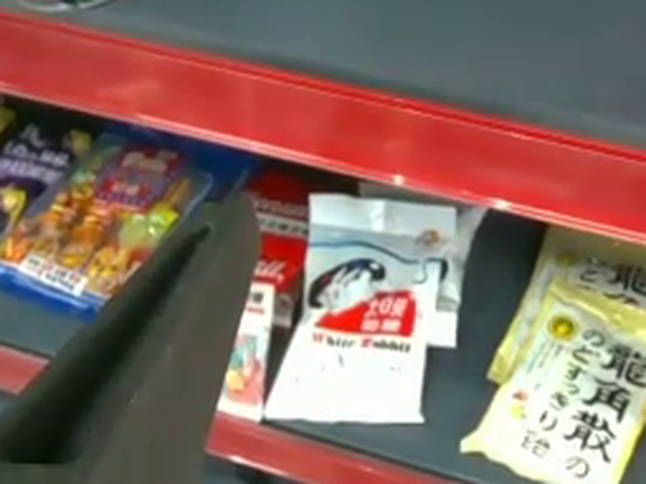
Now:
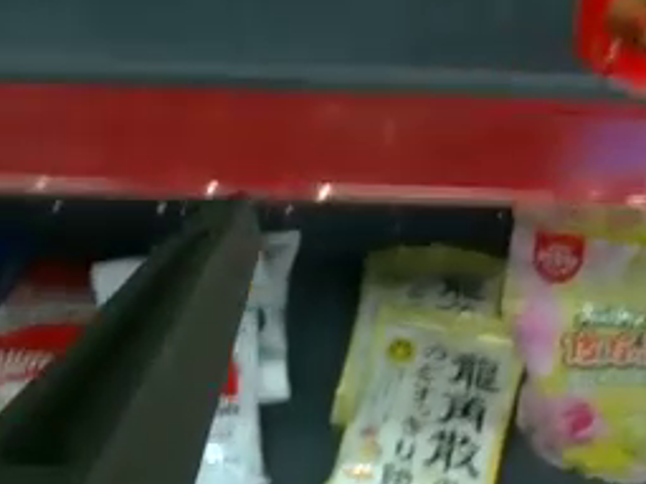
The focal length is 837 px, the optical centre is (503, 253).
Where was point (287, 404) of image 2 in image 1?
[453, 352]
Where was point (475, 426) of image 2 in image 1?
[616, 416]
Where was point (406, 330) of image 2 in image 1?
[571, 310]
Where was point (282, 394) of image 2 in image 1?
[449, 342]
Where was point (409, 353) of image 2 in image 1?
[569, 332]
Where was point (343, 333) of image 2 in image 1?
[514, 298]
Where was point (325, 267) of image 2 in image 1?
[510, 230]
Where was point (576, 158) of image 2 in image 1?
out of view
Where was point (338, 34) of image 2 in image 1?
[573, 71]
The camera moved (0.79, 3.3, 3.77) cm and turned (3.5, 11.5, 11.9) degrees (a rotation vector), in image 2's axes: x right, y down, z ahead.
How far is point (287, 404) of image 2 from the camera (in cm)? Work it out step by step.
Same point in image 1: (453, 352)
Lens distortion: small
With the camera's turn undone = (453, 352) rotated by (-3.5, -11.5, -11.9) degrees = (308, 434)
Shift in y = 434 - 404 = 30 px
Pixels from centre = 434 - 253 = 181 px
Depth = (focal length · move down - pixels from centre · move ahead) / shift = (837 · 3.3 - 181 · 3.77) / 30 = (2762.1 - 682.37) / 30 = 2079.73 / 30 = 69.3 cm
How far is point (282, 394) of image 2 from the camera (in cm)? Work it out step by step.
Same point in image 1: (449, 342)
Lens distortion: small
With the camera's turn undone = (449, 342) rotated by (-3.5, -11.5, -11.9) degrees = (302, 425)
Shift in y = 425 - 394 = 31 px
Pixels from centre = 425 - 253 = 172 px
Depth = (focal length · move down - pixels from centre · move ahead) / shift = (837 · 3.3 - 172 · 3.77) / 31 = (2762.1 - 648.44) / 31 = 2113.66 / 31 = 68.2 cm
